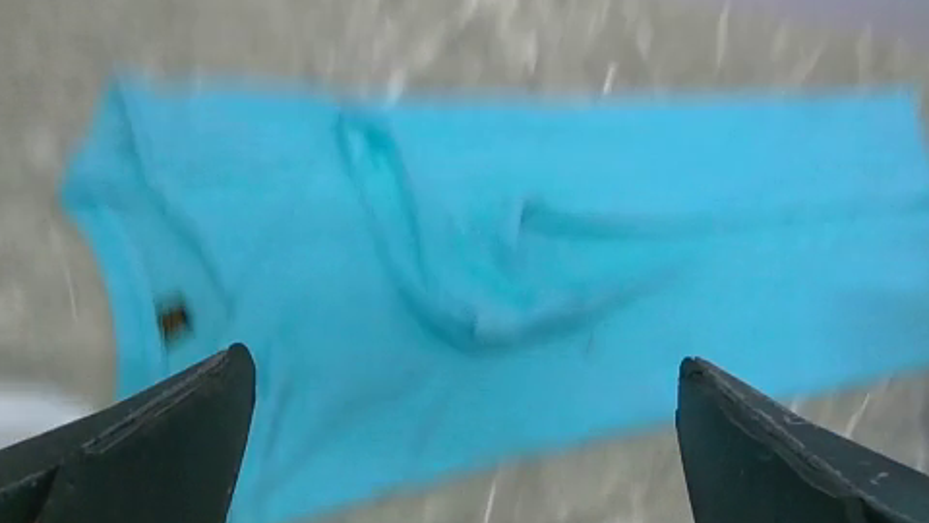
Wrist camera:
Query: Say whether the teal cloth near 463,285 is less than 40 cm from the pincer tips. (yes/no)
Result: yes
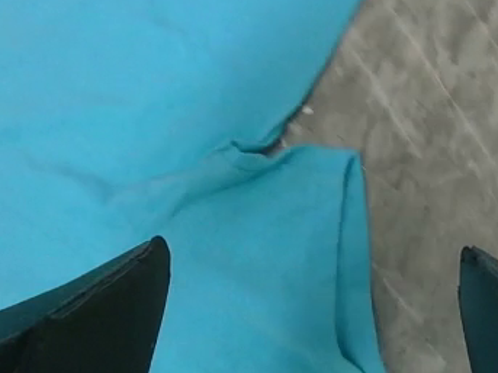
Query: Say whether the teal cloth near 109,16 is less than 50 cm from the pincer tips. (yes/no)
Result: yes
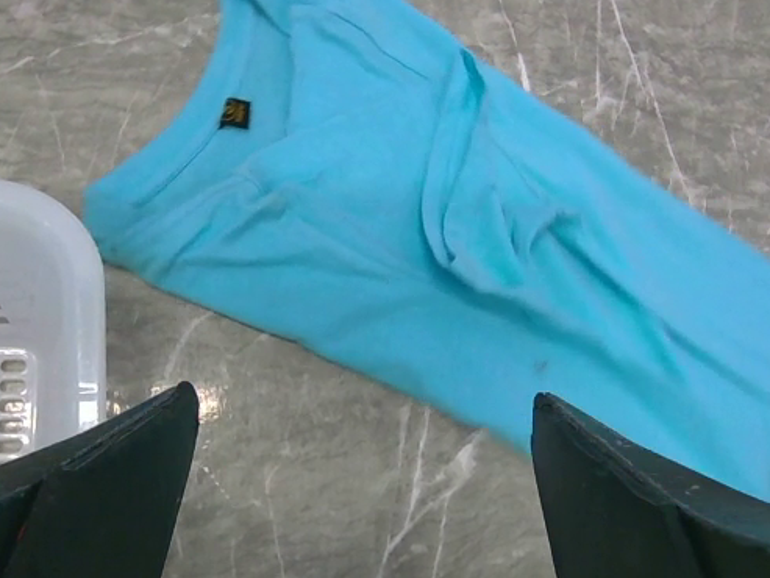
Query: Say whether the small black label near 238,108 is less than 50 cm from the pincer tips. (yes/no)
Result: yes
